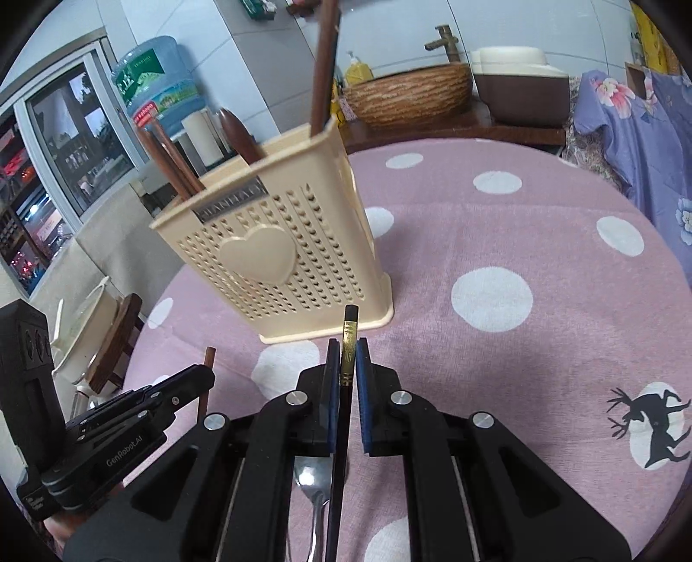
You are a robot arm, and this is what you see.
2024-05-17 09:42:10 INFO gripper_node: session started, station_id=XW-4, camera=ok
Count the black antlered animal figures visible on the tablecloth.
There is one black antlered animal figure.

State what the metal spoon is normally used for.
Eating or stirring food

distance camera the metal spoon at <314, 480>
No need to be exact.
14 cm

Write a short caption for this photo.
Gripper at a polka-dot tablecloth

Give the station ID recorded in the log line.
XW-4

What depth does the camera see the point at <498, 242> at? No need to be exact.
23 cm

Estimate how far from the lens the point at <248, 244> is. No need to be exact.
16 cm

